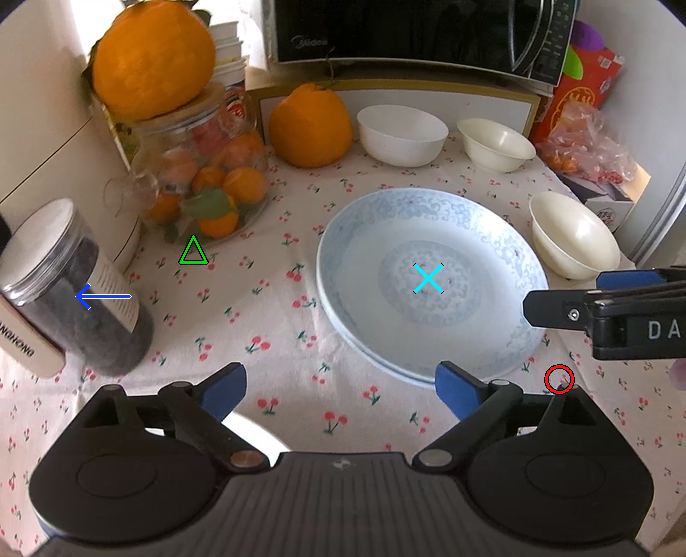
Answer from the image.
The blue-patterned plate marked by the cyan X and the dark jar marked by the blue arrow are two hundred thirty-five millimetres apart.
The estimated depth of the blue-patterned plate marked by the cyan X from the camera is two hundred thirty millimetres.
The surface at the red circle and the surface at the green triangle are three hundred eighteen millimetres apart.
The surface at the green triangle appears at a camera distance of two hundred fifty-seven millimetres.
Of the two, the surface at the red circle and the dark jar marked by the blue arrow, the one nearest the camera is the dark jar marked by the blue arrow.
